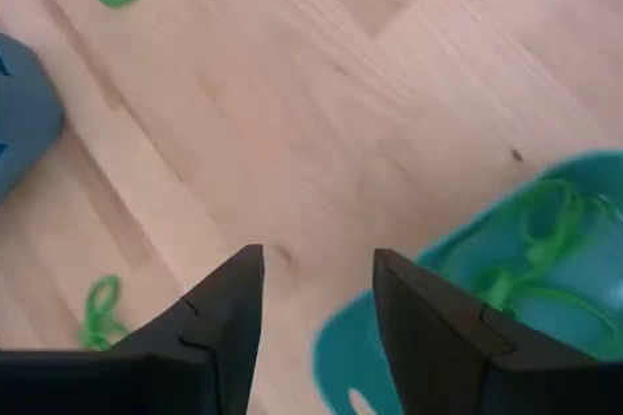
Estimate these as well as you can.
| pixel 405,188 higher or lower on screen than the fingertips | higher |
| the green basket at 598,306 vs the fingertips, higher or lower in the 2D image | lower |
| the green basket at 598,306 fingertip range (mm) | 160 |
